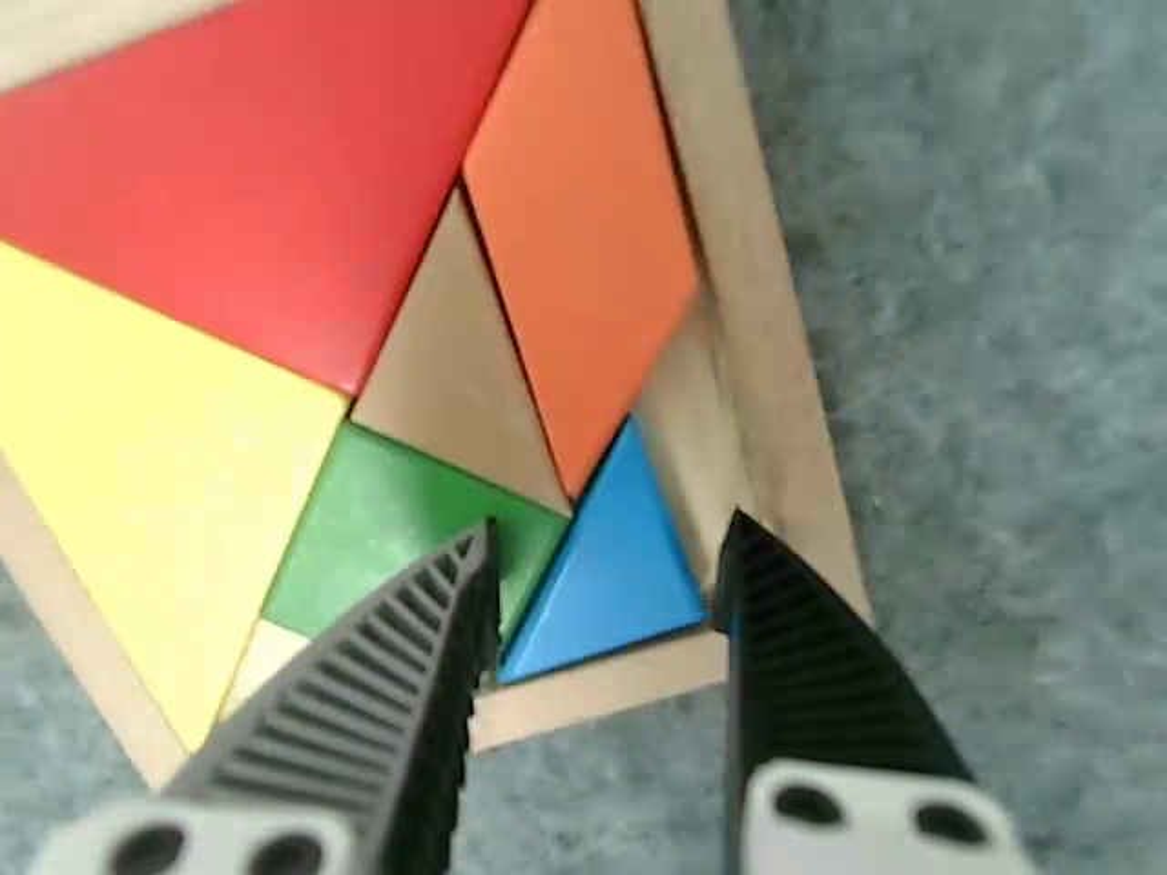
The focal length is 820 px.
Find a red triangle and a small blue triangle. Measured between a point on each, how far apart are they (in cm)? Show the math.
Red triangle: at (241, 172), depth ≈ 11.1 cm
Small blue triangle: at (617, 591), depth ≈ 12.8 cm
Gap across the image ≈ 7.8 cm
Depth gap = 12.8 − 11.1 = 1.7 cm
Total distance = √(gap across the image² + depth gap²) = √(7.8² + 1.7²) = 8.0 cm
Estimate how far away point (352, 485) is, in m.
0.124
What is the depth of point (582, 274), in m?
0.112
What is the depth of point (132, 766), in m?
0.147
